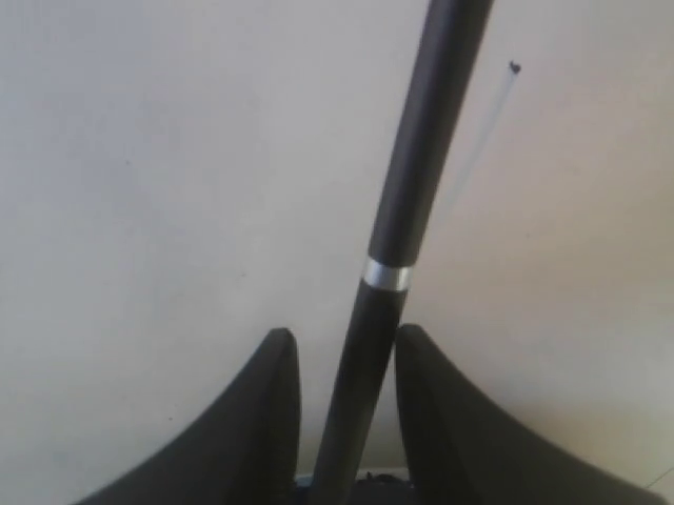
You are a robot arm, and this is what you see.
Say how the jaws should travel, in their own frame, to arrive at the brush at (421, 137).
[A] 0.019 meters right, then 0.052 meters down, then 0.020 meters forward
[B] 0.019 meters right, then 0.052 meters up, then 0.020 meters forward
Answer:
[B]
